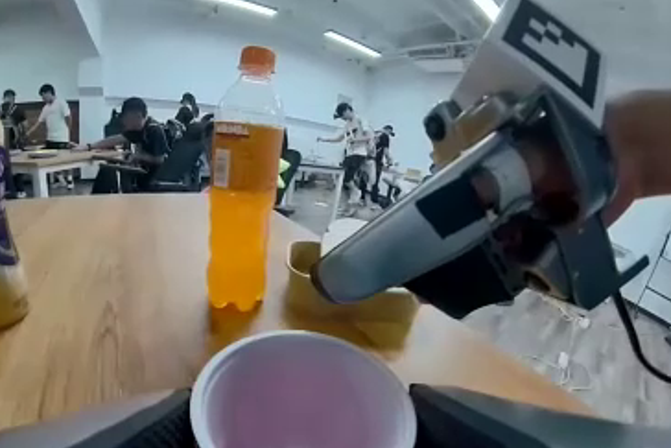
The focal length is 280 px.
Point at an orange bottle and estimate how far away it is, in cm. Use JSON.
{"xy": [247, 133], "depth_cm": 21.2}
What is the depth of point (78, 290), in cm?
25.5
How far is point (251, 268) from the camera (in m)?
0.270
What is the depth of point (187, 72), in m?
4.366
